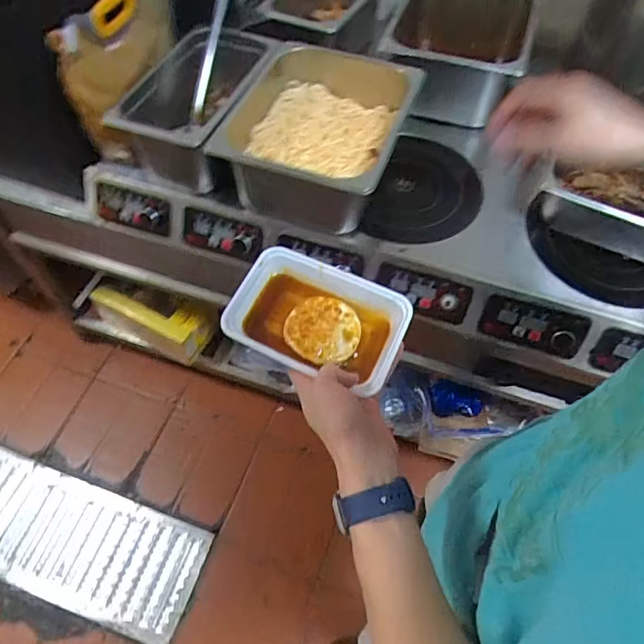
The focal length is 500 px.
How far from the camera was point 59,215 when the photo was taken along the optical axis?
105.3cm

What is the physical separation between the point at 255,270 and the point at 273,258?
0.076 ft

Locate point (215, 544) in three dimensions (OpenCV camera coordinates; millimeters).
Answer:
(-280, 587, 1308)

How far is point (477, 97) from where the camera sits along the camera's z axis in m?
1.04

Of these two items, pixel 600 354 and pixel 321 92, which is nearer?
pixel 600 354

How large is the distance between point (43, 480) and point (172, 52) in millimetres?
1286

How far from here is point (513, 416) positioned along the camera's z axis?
4.004 ft

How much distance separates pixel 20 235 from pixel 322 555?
1.14m

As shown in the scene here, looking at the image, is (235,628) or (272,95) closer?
(272,95)

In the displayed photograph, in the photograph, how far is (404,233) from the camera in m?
0.87

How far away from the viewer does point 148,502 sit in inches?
57.20

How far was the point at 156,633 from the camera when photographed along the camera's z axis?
129.1 cm

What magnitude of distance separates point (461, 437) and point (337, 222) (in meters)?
0.71

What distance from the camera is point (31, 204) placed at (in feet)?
3.51

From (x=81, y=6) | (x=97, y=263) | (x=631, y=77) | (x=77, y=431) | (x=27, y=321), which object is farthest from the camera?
(x=27, y=321)

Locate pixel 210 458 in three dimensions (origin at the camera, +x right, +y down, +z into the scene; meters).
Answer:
(-0.344, 0.420, 1.526)

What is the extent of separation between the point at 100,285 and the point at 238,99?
719mm

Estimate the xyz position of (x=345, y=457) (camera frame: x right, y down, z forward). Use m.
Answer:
(0.019, 0.106, 0.389)

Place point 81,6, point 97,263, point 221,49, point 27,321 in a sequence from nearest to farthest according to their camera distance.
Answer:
point 81,6
point 221,49
point 97,263
point 27,321

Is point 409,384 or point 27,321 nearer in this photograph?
point 409,384

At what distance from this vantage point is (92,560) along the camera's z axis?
1.37 m

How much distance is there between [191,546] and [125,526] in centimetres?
20.3

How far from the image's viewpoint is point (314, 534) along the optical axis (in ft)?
4.44
